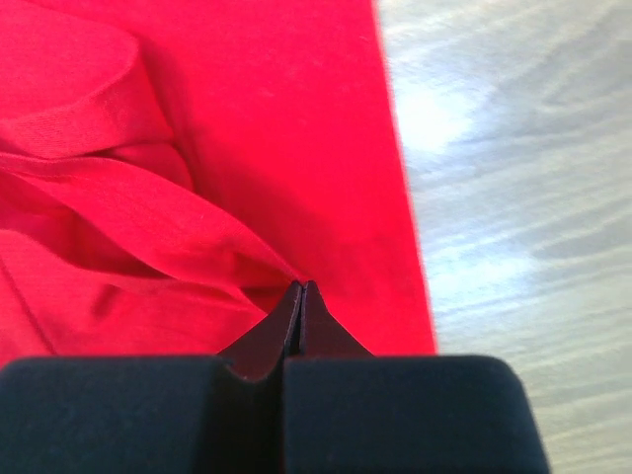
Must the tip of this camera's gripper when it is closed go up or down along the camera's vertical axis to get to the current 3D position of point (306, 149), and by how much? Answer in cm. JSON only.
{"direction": "up", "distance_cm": 5.7}

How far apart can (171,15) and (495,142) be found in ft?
0.461

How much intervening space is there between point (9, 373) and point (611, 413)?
0.242 meters

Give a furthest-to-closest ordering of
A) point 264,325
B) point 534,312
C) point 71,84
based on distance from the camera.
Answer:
point 534,312, point 71,84, point 264,325

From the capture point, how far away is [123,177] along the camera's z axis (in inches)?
6.03

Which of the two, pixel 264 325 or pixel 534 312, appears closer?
pixel 264 325

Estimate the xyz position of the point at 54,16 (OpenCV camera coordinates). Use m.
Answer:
(-0.102, -0.086, 0.148)

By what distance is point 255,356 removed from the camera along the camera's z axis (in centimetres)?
8.0

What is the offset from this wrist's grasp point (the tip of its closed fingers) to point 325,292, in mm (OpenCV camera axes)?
(9, 4, 25)

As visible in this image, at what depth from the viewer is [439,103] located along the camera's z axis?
159mm

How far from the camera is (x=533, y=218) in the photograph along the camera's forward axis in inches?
6.64

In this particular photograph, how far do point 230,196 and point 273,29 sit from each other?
2.68 inches

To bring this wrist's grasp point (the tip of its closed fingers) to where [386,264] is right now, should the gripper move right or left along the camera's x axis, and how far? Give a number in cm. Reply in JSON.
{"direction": "right", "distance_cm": 3.6}

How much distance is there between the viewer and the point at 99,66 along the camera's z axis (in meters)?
0.150

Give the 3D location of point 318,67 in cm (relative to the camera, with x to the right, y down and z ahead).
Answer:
(0.0, -6.8, 15.3)

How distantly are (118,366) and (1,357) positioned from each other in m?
0.205

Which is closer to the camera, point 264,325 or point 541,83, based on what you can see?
point 264,325

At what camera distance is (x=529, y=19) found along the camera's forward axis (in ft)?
0.496

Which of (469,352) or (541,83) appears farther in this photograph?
(469,352)

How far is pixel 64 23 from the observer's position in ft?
0.485

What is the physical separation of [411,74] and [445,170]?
0.138 ft

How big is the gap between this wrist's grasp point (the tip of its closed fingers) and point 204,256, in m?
0.045

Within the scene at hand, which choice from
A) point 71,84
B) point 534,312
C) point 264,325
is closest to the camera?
point 264,325

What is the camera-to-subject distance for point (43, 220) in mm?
162

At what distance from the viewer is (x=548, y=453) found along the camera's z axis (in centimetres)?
19.4

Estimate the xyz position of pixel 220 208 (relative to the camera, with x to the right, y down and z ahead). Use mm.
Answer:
(-40, -12, 156)

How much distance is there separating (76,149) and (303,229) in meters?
0.095
